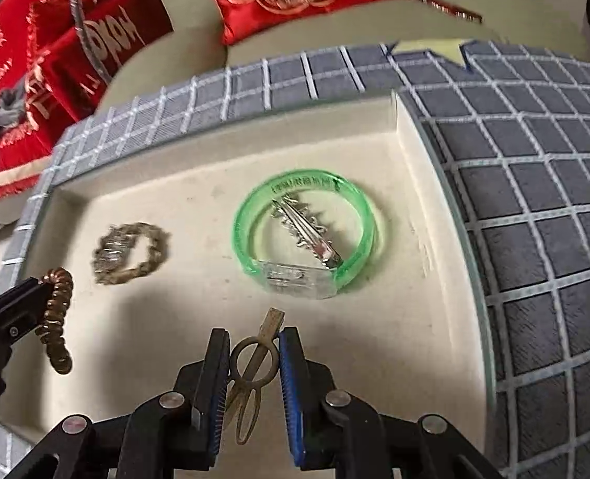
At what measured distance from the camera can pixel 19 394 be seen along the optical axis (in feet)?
0.492

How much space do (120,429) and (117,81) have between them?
25.21 inches

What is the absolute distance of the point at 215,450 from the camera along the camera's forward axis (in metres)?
0.062

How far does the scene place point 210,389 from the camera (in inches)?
3.03

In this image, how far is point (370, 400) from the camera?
5.05 inches

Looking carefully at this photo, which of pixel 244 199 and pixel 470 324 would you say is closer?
pixel 470 324

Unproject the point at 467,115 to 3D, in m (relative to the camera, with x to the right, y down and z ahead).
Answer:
(0.129, -0.091, 0.200)

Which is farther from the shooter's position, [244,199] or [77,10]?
[77,10]

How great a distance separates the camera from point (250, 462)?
123mm

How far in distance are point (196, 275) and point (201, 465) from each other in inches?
5.12

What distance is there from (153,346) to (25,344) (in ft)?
0.407

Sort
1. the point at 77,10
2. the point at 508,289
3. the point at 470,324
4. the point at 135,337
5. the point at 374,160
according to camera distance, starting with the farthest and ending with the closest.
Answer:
1. the point at 77,10
2. the point at 374,160
3. the point at 135,337
4. the point at 508,289
5. the point at 470,324

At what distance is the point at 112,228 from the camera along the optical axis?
0.209m

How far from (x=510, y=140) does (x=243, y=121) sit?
7.31 inches

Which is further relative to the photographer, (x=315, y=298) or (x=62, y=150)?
(x=62, y=150)

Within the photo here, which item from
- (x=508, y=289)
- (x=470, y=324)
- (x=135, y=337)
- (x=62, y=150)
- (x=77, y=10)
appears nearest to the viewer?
(x=470, y=324)

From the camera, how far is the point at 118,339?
16.8 centimetres

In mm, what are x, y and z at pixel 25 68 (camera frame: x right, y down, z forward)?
(-1172, -821, 911)

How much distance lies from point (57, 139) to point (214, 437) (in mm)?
884

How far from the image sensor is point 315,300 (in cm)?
15.7

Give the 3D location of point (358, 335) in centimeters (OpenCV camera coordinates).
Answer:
(3.1, 4.4, 14.4)

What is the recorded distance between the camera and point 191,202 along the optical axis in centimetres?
20.8

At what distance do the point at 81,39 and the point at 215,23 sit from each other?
357 millimetres
